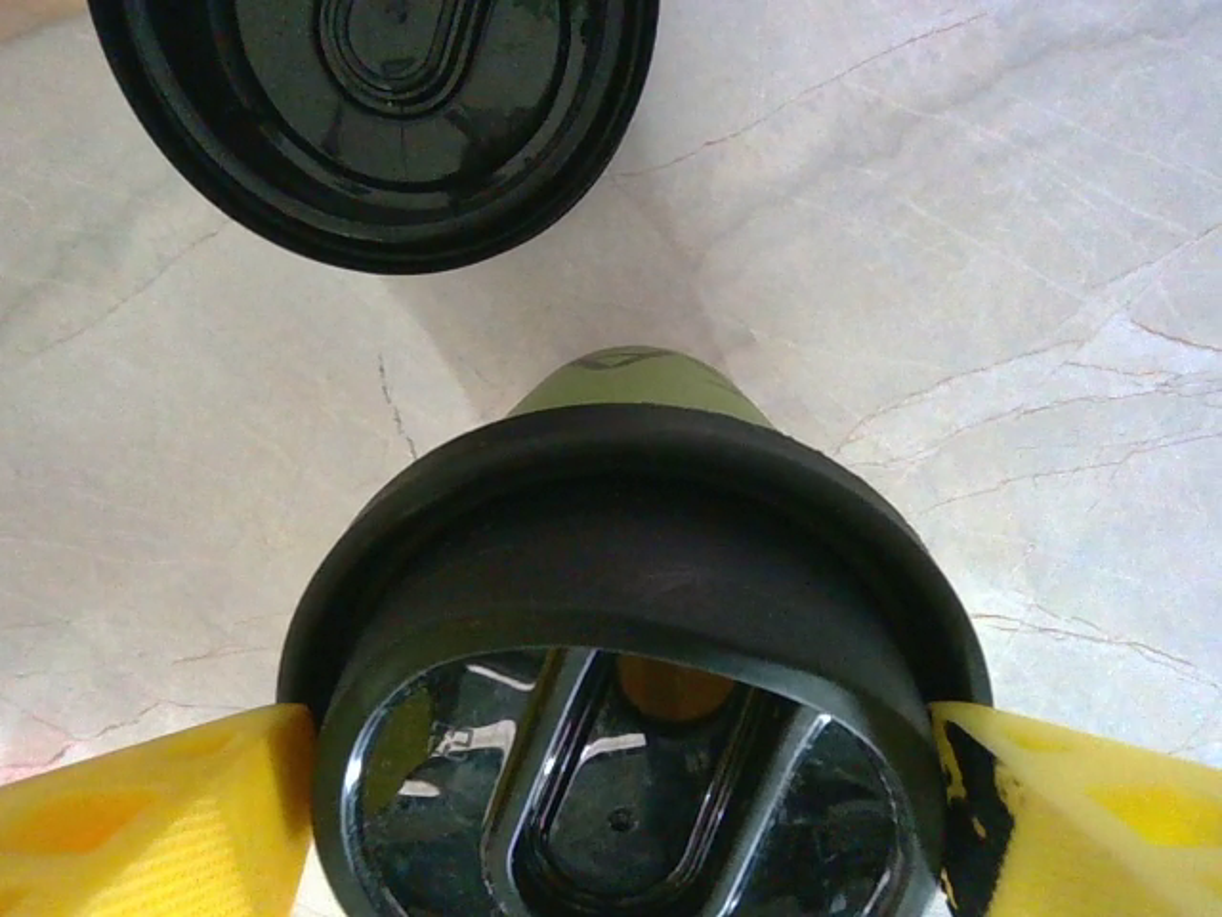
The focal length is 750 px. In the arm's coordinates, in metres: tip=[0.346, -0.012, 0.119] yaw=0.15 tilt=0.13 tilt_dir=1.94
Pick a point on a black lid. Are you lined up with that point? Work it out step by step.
Black lid: pixel (631, 574)
Where the gripper would land: (614, 744)
Offset right in the picture ≈ 0.002 m
Offset up in the picture ≈ 0.031 m
Picture right, in the arm's axes = (cos(yaw), sin(yaw)) = (cos(0.15), sin(0.15)) = (0.989, 0.149)
Picture up, in the arm's axes = (-sin(yaw), cos(yaw)) = (-0.149, 0.989)
Move = offset right * picture right + offset up * picture up = 0.002 * (0.989, 0.149) + 0.031 * (-0.149, 0.989) = (-0.003, 0.031) m
Target = tip + move = (0.346, -0.012) + (-0.003, 0.031) = (0.343, 0.019) m
Distance to move = sqrt((-0.003)^2 + 0.031^2) = 0.031 m
Lined up (within 0.02 m)? 0.031 >= 0.02, so no
